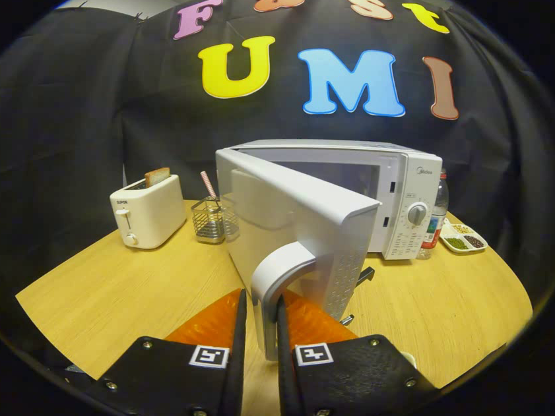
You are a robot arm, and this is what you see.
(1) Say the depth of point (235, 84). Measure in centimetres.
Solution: 64.4 centimetres
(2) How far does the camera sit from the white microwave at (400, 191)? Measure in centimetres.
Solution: 31.9 centimetres
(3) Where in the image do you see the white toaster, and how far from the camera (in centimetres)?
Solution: (147, 211), 42.2 centimetres
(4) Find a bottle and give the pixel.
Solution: (434, 217)
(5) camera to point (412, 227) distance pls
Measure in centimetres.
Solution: 33.5 centimetres
